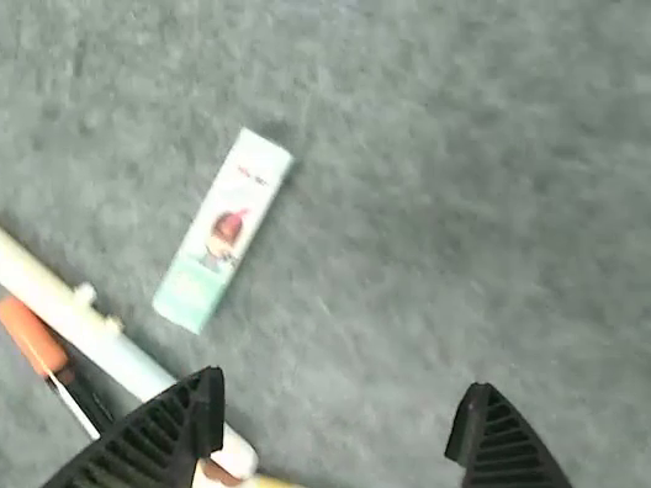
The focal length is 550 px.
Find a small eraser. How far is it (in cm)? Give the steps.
Pixel: (244, 187)
Edges: (175, 321), (269, 141)
Apparent span = √((269 - 175)² + (321 - 141)²) = 203 px
True span ≈ 6.5 cm
Depth = focal length · true span / apparent span = 550 · 6.5 / 203 = 17.6 cm
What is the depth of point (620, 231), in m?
0.183
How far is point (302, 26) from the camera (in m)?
0.176
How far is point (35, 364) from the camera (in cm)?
18.0
